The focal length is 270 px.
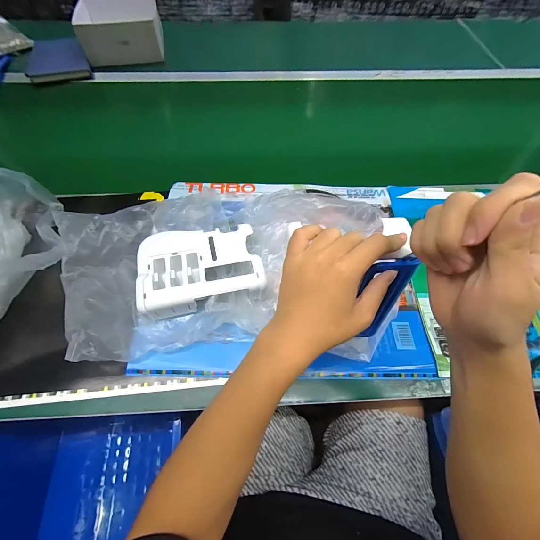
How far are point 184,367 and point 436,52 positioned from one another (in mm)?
1471

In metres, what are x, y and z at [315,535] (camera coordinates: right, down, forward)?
(0.060, 0.354, 0.362)

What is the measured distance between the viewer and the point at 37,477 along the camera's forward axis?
651 millimetres

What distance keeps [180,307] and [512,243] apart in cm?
35.6

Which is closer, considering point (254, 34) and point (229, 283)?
point (229, 283)

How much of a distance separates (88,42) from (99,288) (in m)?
0.743

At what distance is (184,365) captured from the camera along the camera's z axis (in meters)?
0.386

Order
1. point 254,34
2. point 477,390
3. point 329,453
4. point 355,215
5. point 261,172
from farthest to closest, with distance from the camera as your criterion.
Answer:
point 261,172 → point 254,34 → point 329,453 → point 355,215 → point 477,390

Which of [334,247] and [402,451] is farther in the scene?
[402,451]

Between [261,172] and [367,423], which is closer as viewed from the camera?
[367,423]

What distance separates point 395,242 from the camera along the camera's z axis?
0.825 ft

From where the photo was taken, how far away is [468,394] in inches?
9.31

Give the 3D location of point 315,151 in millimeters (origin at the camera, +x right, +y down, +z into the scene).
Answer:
(301, -796, 1812)

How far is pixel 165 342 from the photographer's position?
0.385 meters

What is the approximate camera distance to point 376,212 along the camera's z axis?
459mm

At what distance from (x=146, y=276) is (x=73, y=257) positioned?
0.134 metres

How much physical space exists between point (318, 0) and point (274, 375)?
228.4cm

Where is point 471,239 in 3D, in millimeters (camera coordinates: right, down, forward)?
(127, -19, 170)

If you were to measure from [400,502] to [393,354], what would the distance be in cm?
24.9

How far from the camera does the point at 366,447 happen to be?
48.4 cm

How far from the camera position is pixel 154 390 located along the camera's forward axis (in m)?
0.363

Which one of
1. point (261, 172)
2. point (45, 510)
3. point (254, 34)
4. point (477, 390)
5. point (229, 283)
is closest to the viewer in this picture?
point (477, 390)

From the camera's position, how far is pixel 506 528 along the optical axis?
242 mm
